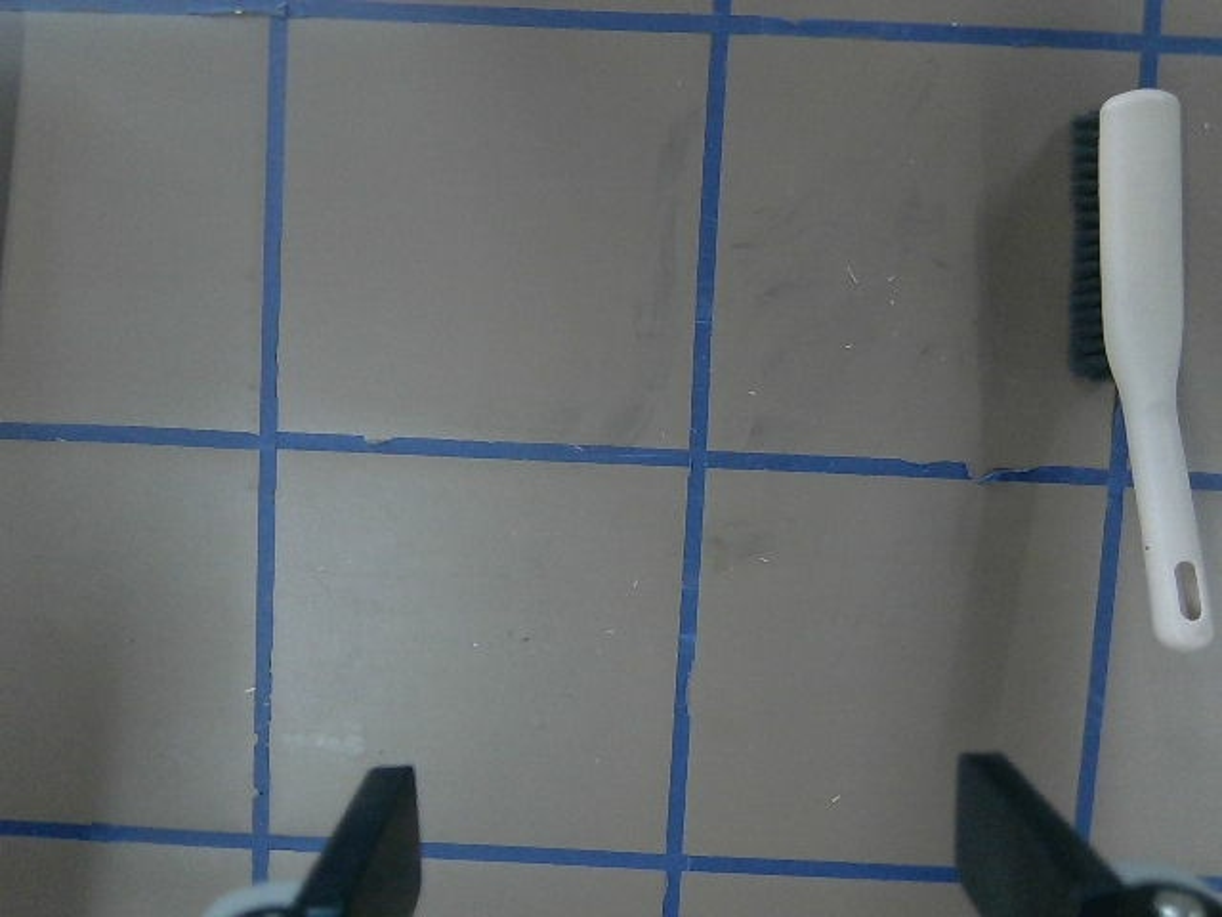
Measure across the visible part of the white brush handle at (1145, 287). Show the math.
Physical size: about 27.0 cm
Edges: (1133, 92), (1168, 643)
Apparent size = sqrt((1168 - 1133)^2 + (643 - 92)^2) = 552 px
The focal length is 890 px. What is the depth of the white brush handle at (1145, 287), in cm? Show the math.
Depth = focal length * physical size / apparent size = 890 * 27.0 / 552 = 43.5 cm
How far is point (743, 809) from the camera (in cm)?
51.7
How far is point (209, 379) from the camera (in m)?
0.501
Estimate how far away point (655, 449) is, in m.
0.501
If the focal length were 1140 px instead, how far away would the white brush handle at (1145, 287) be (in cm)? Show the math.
Depth = focal length * physical size / apparent size = 1140 * 27.0 / 552 = 55.8 cm
